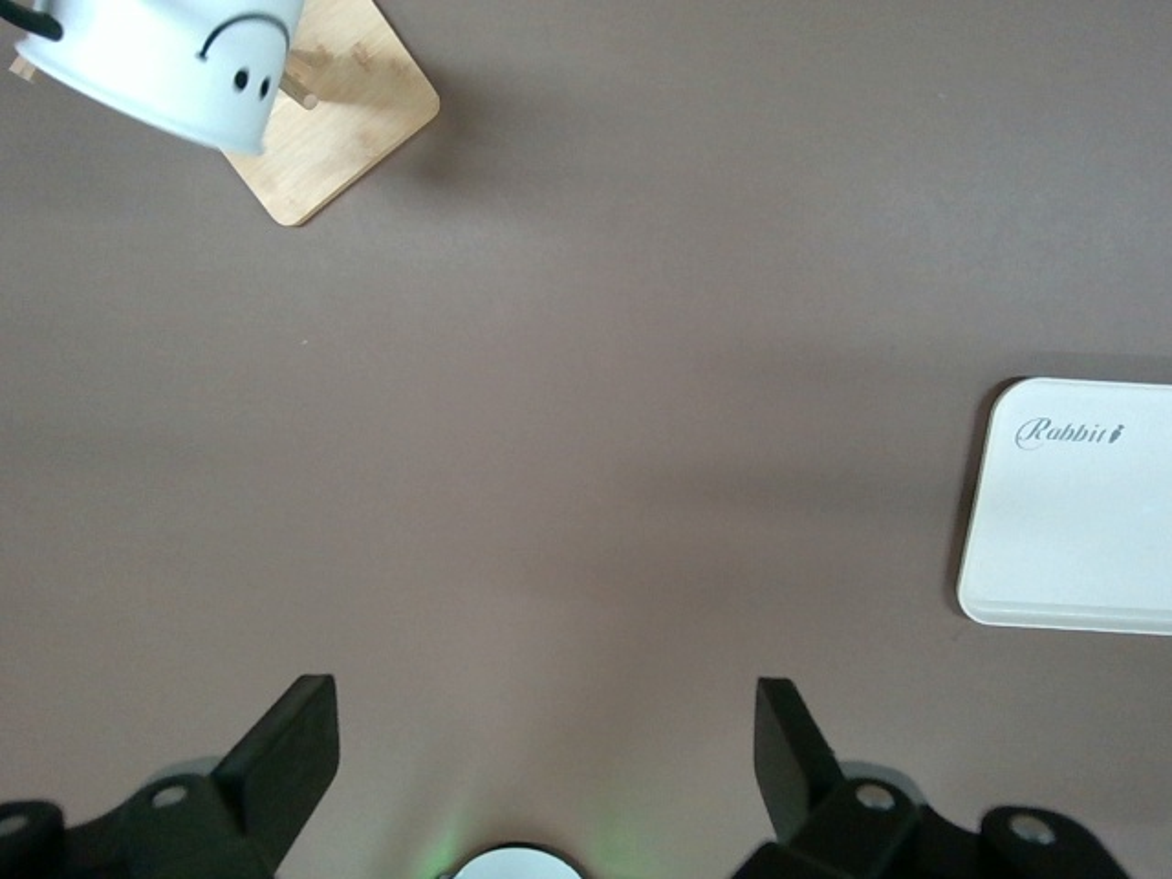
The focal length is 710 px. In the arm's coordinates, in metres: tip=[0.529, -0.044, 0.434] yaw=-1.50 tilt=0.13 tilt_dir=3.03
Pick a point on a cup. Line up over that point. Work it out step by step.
Cup: at (174, 75)
Going straight down, the gripper lands at: (591, 410)
Error right in the picture ≈ -0.154 m
Error up in the picture ≈ 0.182 m
Picture right, in the arm's axes = (cos(yaw), sin(yaw)) = (cos(-1.50), sin(-1.50)) = (0.071, -0.997)
Picture up, in the arm's axes = (-sin(yaw), cos(yaw)) = (0.997, 0.071)
Move = error right * picture right + error up * picture up = -0.154 * (0.071, -0.997) + 0.182 * (0.997, 0.071) = (0.171, 0.166) m
Target = tip + move = (0.529, -0.044) + (0.171, 0.166) = (0.700, 0.122) m
Length of the move = sqrt(0.171^2 + 0.166^2) = 0.238 m
Lined up to begin with (within 0.02 m)? 0.238 >= 0.02, so no
